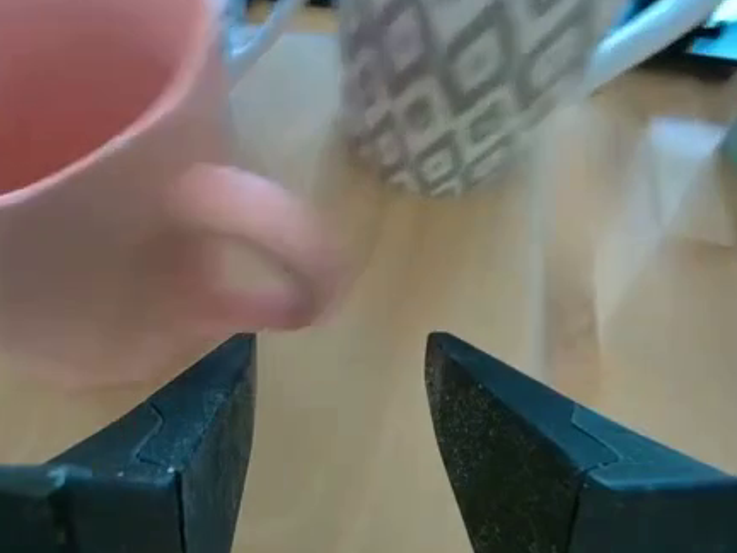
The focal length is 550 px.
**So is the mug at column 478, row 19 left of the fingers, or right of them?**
right

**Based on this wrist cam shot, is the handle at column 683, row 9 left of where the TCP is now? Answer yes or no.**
no

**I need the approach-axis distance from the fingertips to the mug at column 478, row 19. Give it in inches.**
1.7 in

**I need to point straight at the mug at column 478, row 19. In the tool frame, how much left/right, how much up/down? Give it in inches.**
1.3 in right, 2.5 in up

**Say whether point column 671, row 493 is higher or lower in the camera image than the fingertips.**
lower

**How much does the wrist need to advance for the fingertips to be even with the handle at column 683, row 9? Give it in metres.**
0.077 m

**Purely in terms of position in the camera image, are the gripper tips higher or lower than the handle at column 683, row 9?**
lower

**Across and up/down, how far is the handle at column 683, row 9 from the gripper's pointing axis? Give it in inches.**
4.1 in right, 2.7 in up

